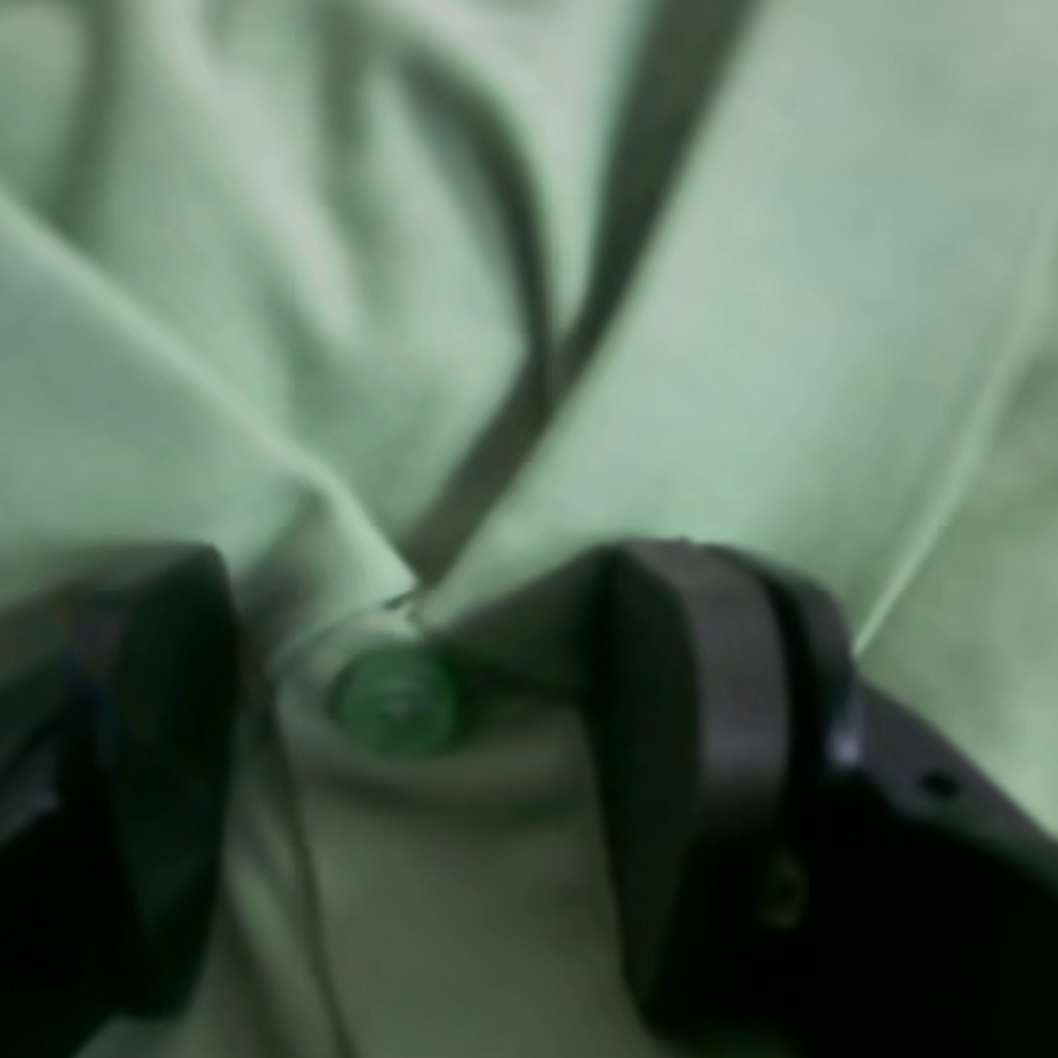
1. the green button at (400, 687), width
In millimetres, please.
~13 millimeters
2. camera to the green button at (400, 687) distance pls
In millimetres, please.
~111 millimeters
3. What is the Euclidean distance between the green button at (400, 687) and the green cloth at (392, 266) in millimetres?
~45 millimeters
